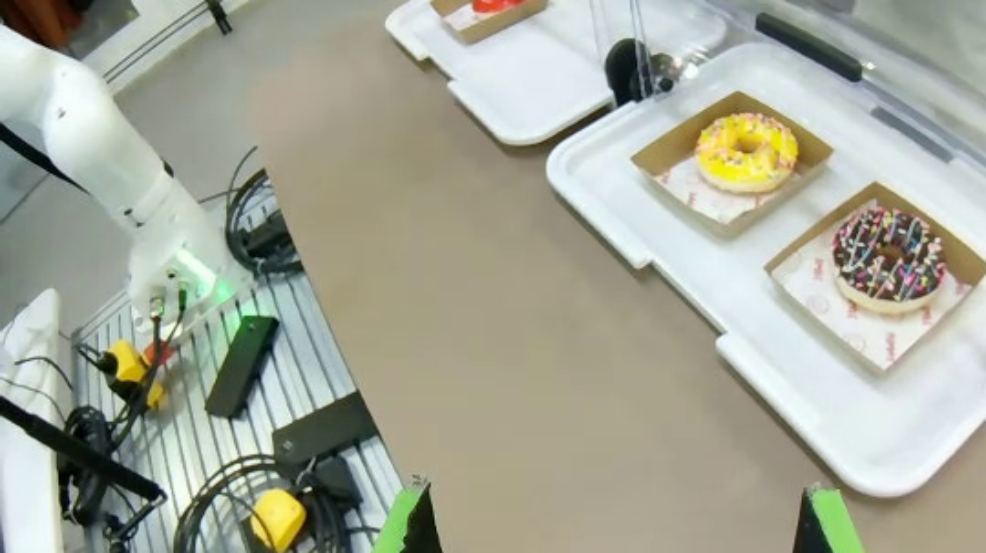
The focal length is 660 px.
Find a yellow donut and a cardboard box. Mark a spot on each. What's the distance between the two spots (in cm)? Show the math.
Yellow donut: pixel (749, 152), depth ≈ 59.1 cm
Cardboard box: pixel (667, 161), depth ≈ 62.2 cm
Gap in the image plane ≈ 7.4 cm
Depth gap = 62.2 - 59.1 = 3.1 cm
Straight-line distance = √(gap in the image plane² + depth gap²) = √(7.4² + 3.1²) = 8.0 cm
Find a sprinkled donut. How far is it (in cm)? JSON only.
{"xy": [890, 265], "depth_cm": 47.3}
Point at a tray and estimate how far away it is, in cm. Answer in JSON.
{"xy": [886, 429], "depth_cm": 43.8}
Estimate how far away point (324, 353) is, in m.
0.790
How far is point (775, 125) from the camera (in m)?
0.586
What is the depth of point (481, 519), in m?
0.475
